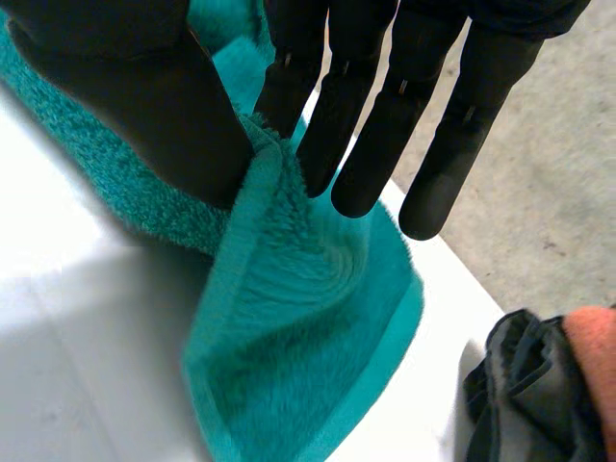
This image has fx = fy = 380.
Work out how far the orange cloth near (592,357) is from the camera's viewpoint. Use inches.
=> 8.2 inches
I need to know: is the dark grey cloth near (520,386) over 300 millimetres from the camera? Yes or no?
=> no
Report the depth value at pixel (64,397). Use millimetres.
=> 109 millimetres
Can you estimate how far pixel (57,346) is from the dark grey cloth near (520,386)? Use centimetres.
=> 22.8 centimetres
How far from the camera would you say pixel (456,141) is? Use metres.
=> 0.124 metres
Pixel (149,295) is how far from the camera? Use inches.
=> 5.9 inches
